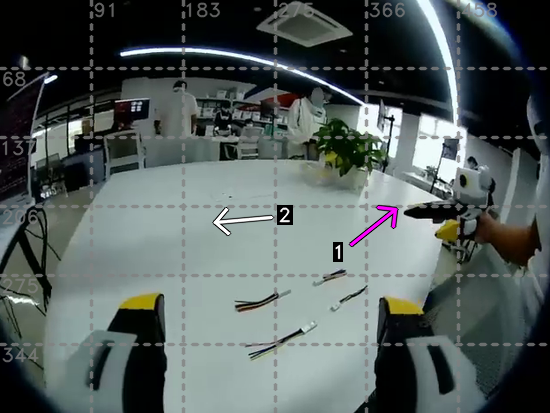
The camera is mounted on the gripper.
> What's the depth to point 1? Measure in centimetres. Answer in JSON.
{"value_cm": 68.2}
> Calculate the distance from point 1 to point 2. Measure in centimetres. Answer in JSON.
{"value_cm": 71.3}
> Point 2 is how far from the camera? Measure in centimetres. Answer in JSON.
{"value_cm": 43.0}
